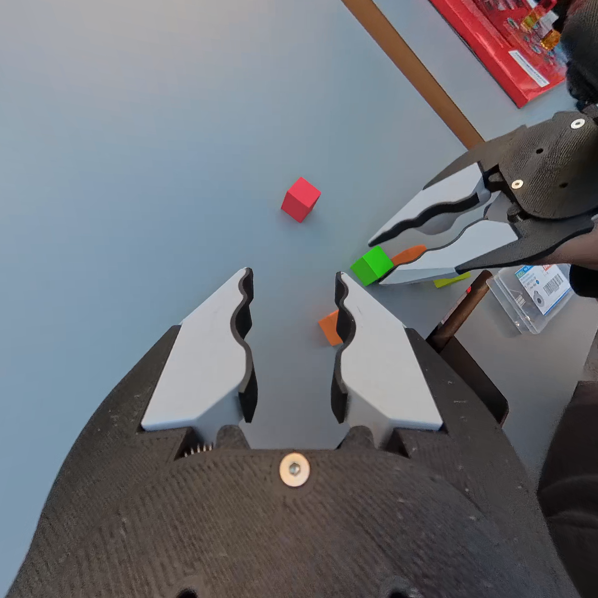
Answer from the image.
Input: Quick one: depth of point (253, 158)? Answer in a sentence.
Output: Its depth is about 0.260 meters.
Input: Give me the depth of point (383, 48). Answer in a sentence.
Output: Point (383, 48) sits about 0.416 meters away.
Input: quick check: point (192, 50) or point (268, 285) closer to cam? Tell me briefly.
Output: Looks like point (268, 285).
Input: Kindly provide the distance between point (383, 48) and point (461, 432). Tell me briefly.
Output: Approximately 0.579 meters.
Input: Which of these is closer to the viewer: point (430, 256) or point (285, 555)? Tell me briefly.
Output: Point (285, 555), by the look of it.
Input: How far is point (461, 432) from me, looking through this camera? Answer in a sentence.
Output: The camera is 0.061 meters from point (461, 432).
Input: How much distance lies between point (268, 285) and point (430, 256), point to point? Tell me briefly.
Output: About 0.138 meters.
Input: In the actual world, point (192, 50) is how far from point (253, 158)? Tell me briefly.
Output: Roughly 0.147 meters.
